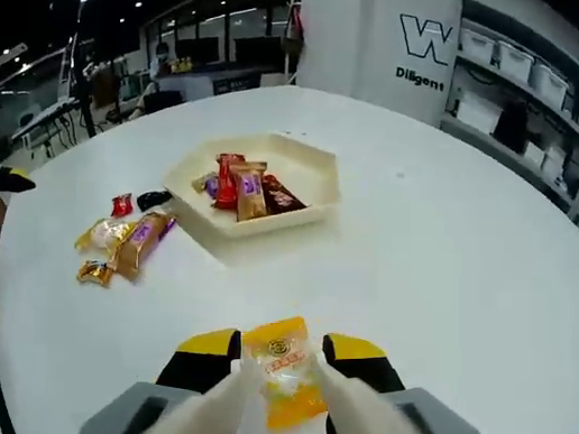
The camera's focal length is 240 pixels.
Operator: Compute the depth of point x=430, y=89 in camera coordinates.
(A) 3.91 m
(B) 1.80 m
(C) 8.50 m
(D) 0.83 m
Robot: B
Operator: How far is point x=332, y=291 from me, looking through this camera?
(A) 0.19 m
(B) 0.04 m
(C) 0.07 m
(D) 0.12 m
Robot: A
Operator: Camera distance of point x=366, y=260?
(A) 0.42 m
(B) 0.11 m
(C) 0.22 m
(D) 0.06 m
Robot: C
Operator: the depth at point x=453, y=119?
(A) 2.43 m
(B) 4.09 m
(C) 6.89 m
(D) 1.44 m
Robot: D
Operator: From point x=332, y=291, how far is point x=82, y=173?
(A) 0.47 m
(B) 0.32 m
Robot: A
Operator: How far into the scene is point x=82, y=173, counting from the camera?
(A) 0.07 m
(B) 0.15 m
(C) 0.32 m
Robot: C
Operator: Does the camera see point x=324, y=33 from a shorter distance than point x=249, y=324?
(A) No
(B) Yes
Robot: A
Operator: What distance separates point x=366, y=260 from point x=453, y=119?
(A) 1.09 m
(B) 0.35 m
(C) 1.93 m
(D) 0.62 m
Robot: C
